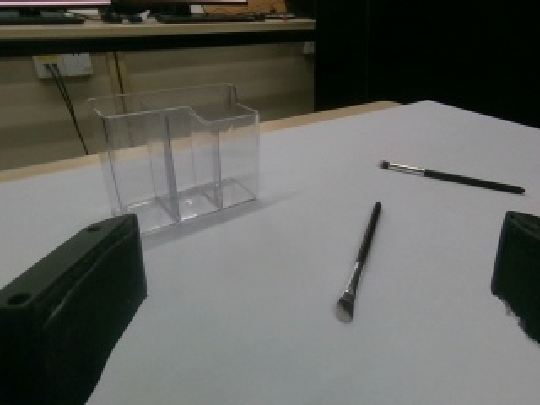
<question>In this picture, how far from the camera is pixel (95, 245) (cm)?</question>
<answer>7 centimetres</answer>
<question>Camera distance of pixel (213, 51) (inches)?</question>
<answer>63 inches</answer>
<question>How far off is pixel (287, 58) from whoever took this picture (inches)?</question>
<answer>73 inches</answer>
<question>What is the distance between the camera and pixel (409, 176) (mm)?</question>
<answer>411 millimetres</answer>
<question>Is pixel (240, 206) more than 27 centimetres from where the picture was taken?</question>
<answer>yes</answer>
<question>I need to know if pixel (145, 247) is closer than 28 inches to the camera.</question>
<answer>yes</answer>
